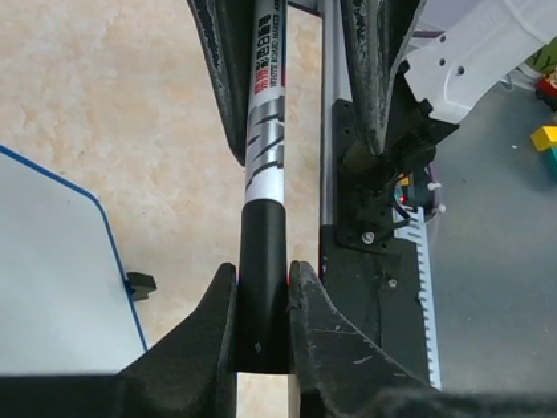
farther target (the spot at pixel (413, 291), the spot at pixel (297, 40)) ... spot at pixel (297, 40)
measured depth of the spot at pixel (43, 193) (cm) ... 40.1
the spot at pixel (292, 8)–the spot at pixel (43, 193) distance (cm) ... 48.1
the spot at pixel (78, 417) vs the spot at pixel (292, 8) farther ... spot at pixel (292, 8)
